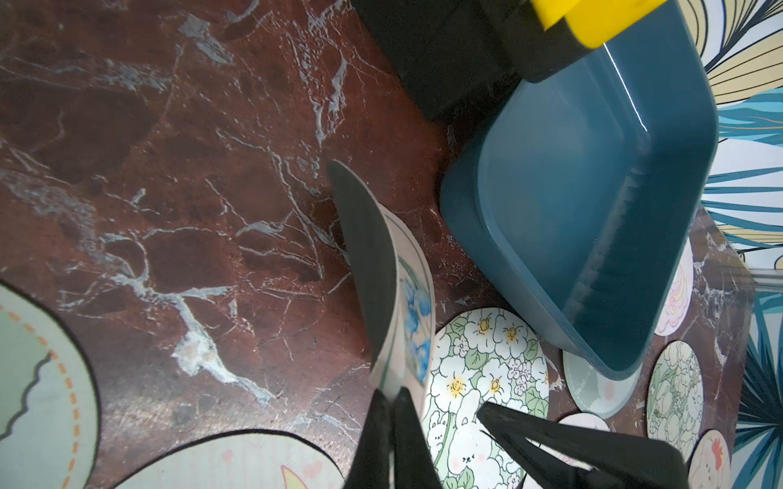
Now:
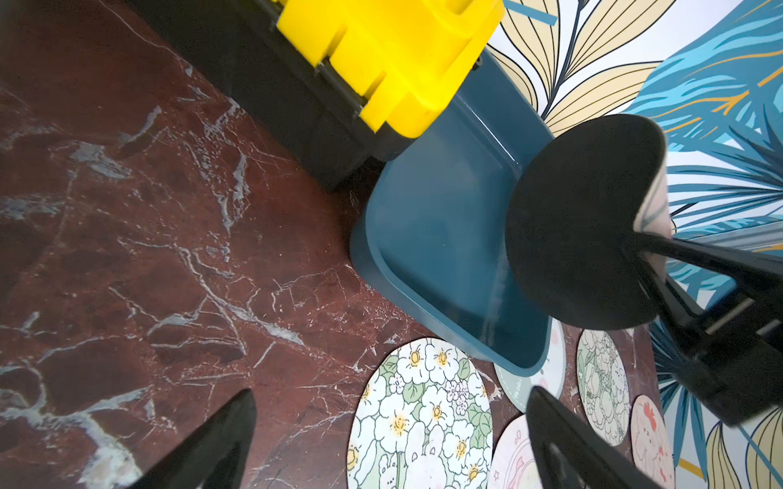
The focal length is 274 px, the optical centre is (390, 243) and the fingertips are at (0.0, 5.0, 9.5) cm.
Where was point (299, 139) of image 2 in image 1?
[408, 50]
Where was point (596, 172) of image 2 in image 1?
out of view
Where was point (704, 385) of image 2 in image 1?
out of view
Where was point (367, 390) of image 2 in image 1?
[431, 345]
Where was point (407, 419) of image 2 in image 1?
[464, 384]
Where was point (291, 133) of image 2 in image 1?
[403, 39]
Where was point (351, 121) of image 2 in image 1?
[508, 15]
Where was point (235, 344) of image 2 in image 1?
[314, 266]
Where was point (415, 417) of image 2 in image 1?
[473, 384]
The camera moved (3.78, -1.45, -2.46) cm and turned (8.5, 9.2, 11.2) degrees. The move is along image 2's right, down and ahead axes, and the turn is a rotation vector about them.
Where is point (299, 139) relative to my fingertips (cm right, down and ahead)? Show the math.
In image 1: (408, 50)
Lens distortion: small, but non-square pixels can throw off triangulation
Depth ≈ 23.2 cm
Right of the camera ≈ -7.7 cm
Down from the camera ≈ -8.2 cm
Offset = (right, down, depth) - fingertips = (-7.7, -8.2, 23.2) - (0.0, 5.0, 9.5) = (-7.7, -13.2, 13.7) cm
Is that point where the fingertips would close? no
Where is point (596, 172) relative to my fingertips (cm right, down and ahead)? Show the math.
In image 1: out of view, so can't triangulate
Depth ≈ 23.3 cm
Right of the camera ≈ 17.5 cm
Down from the camera ≈ -5.7 cm
Offset = (right, down, depth) - fingertips = (17.5, -5.7, 23.3) - (0.0, 5.0, 9.5) = (17.5, -10.7, 13.8) cm
Is that point where the fingertips would close? no
